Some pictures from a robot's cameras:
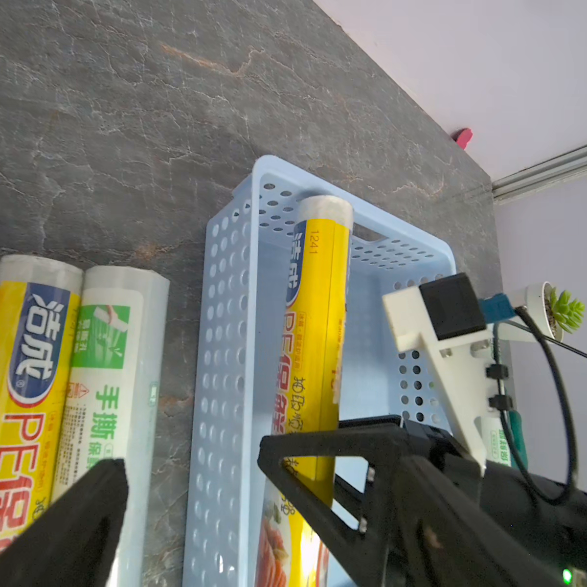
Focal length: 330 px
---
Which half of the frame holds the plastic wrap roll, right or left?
Left
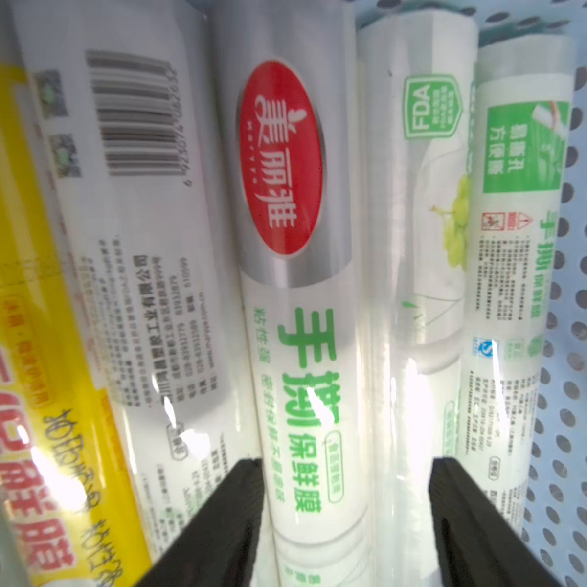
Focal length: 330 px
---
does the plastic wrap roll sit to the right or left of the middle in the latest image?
Right
